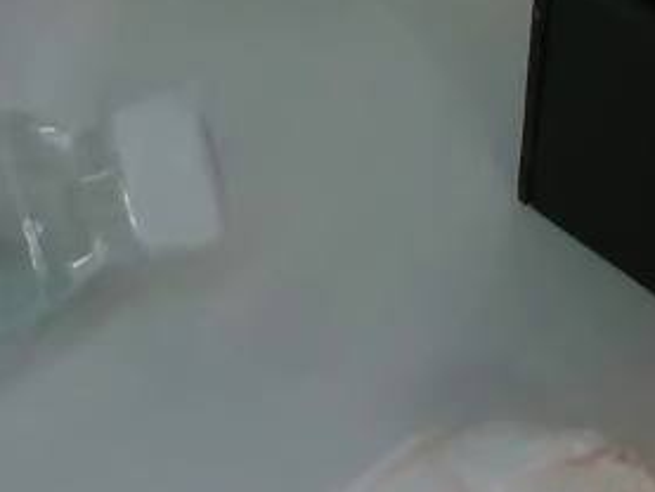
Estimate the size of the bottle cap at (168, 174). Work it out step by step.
Real size ≈ 3.1 cm
Edges: (151, 100), (185, 249)
Apparent size = √((185 - 151)² + (249 - 100)²) = 153 px
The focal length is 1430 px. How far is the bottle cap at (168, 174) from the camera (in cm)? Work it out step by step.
Distance = focal length · real size / apparent size = 1430 · 3.1 / 153 = 29.0 cm
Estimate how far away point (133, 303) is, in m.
0.315
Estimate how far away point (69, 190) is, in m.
0.290
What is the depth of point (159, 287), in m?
0.316
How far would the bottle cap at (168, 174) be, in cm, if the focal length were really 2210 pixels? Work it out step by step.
Distance = focal length · real size / apparent size = 2210 · 3.1 / 153 = 44.8 cm
